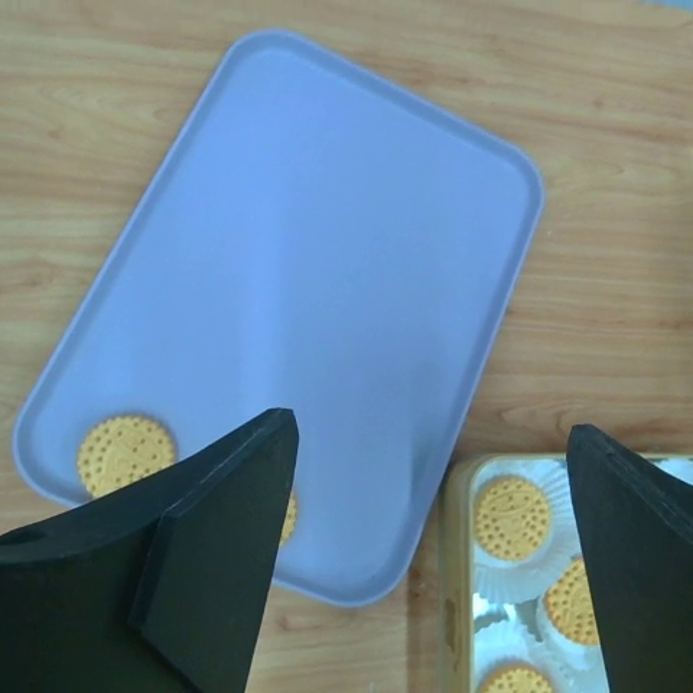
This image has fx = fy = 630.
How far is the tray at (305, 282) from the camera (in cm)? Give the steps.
True span ≈ 22.3 cm
Opposite edges: (114, 245), (476, 382)
Apparent span = √((476 - 114)² + (382 - 245)²) = 387 px
Depth = focal length · true span / apparent span = 630 · 22.3 / 387 = 36.3 cm
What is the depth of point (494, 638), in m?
0.35
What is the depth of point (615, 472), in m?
0.11
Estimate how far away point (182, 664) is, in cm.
8.6
